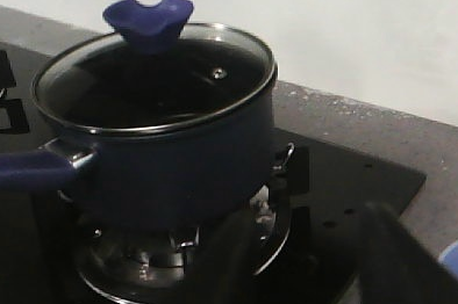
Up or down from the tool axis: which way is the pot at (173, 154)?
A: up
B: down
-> B
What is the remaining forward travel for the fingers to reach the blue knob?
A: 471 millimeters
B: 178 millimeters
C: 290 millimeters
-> C
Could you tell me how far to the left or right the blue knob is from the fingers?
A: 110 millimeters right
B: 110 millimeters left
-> B
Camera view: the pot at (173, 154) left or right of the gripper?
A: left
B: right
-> A
